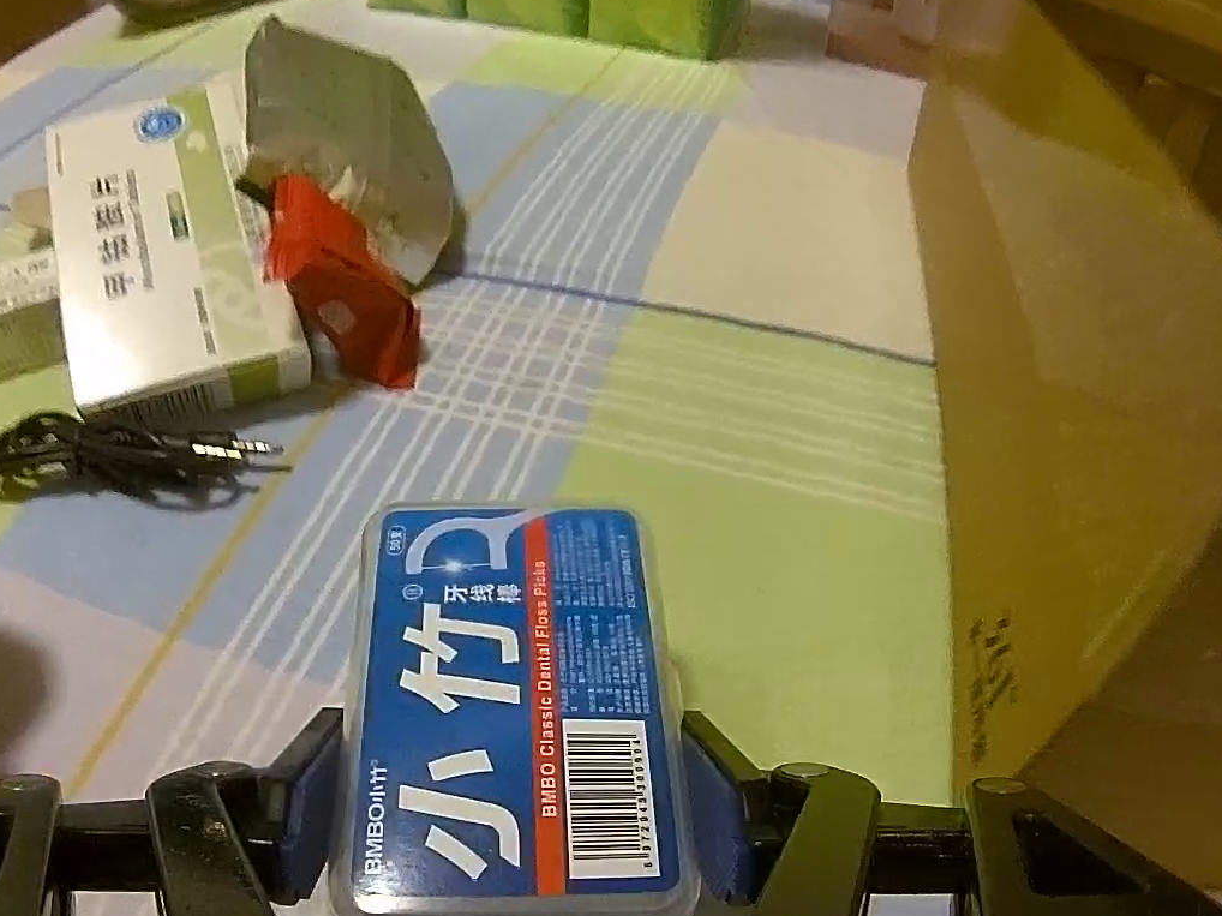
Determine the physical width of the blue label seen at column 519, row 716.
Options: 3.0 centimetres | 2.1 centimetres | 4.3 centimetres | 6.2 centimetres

4.3 centimetres

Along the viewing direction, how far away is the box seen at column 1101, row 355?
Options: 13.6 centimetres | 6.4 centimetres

13.6 centimetres

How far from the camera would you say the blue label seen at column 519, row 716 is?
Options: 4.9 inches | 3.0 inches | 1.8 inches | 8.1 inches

4.9 inches

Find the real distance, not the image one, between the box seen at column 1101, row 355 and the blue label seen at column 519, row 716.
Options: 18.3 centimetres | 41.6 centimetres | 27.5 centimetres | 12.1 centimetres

12.1 centimetres

